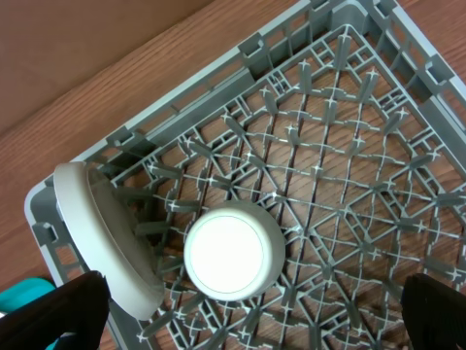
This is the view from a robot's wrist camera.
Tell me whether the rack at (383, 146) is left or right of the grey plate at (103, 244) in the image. right
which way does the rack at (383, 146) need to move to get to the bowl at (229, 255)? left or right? left
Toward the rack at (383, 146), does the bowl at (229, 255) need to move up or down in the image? up
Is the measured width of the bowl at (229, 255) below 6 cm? no
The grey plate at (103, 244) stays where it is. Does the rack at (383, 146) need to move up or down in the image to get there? down
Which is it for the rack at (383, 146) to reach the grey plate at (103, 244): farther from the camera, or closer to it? closer
